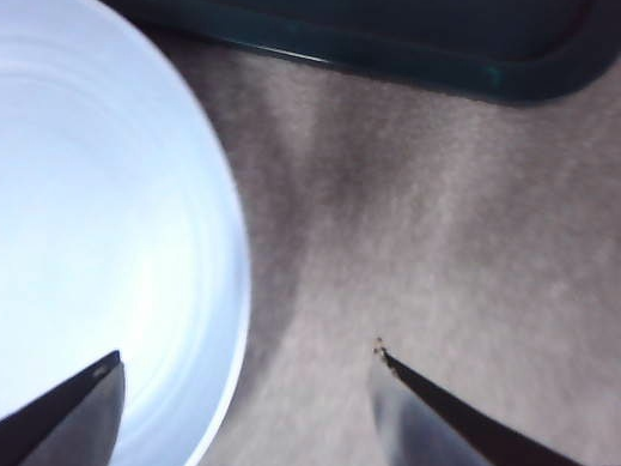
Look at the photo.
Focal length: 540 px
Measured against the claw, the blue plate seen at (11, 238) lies left.
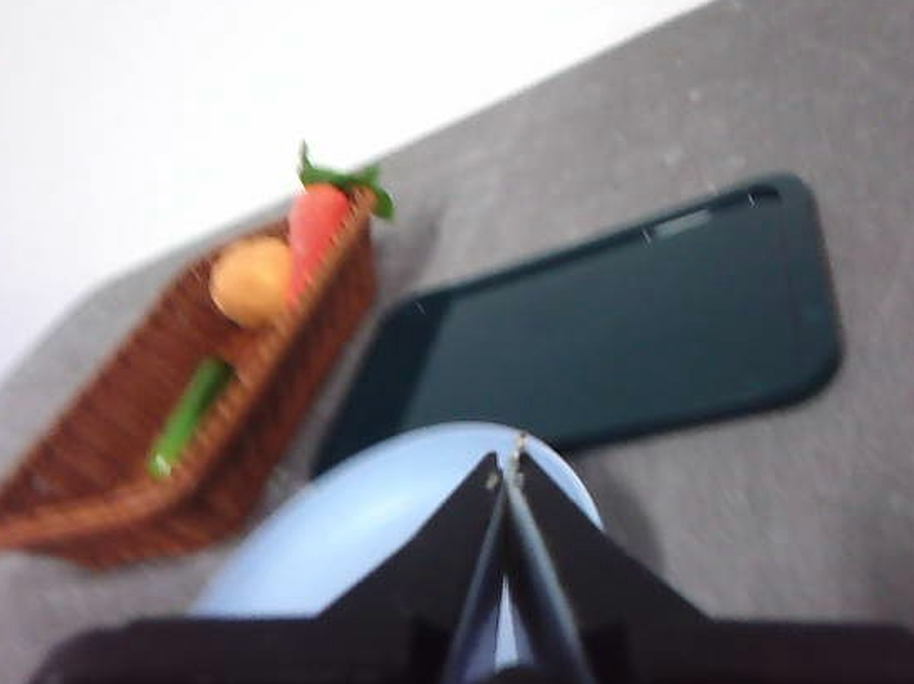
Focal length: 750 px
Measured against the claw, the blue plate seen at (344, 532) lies left.
